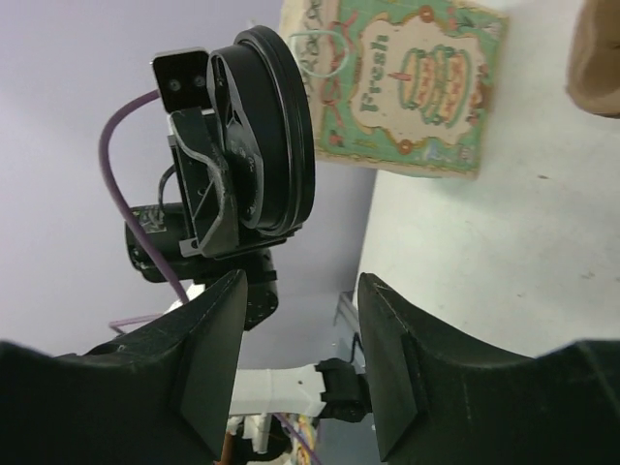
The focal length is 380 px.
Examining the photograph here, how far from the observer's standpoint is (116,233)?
0.722 meters

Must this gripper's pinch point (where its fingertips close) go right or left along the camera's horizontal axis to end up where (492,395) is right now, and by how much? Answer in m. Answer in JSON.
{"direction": "right", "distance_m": 0.026}

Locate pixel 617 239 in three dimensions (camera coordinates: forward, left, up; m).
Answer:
(0.328, -0.270, -0.008)

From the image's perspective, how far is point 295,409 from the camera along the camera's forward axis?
1.843ft

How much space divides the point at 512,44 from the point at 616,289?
1.002ft

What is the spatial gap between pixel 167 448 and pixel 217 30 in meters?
0.733

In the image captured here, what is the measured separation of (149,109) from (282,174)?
24.78 inches

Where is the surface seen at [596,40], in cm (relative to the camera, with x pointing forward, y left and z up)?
(28.8, -22.0, 14.6)

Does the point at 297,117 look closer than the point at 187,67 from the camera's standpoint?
Yes

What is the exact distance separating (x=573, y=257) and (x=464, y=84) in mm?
233

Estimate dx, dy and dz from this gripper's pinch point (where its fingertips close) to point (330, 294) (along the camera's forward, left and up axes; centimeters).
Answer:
(75.5, -5.7, -13.0)

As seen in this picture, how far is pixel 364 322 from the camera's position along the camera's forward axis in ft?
0.423

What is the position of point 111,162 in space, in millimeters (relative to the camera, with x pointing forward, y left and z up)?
(683, 354, 124)

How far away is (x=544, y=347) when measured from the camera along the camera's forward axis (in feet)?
1.274

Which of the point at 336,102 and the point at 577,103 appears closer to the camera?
the point at 577,103

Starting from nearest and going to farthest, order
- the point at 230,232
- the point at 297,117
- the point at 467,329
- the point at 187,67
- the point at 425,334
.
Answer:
the point at 425,334 < the point at 297,117 < the point at 230,232 < the point at 187,67 < the point at 467,329

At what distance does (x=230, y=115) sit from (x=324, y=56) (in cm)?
26.7

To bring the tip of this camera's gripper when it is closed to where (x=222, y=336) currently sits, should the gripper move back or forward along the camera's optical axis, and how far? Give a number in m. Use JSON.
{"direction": "back", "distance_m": 0.044}

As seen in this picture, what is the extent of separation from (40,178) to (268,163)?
70.0 cm

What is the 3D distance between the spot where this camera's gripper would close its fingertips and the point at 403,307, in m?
0.054

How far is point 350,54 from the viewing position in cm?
40.9

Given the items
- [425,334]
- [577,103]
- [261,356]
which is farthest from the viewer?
[261,356]

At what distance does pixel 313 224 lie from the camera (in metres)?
0.836

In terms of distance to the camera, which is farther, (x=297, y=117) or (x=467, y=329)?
(x=467, y=329)

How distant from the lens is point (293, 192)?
0.147 m

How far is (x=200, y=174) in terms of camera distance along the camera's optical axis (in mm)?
246

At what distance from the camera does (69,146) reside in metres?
0.662
